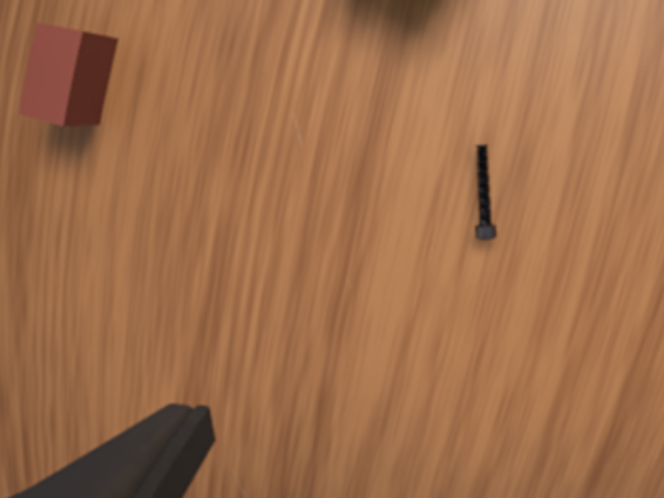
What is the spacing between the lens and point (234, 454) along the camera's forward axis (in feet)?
0.88

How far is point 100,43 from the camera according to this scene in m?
0.23

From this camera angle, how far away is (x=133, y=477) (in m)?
0.08

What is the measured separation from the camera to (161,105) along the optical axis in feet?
0.81

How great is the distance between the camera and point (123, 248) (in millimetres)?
261

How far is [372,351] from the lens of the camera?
244mm

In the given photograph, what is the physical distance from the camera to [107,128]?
25.3 cm

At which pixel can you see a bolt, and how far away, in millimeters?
(483, 196), 218 millimeters
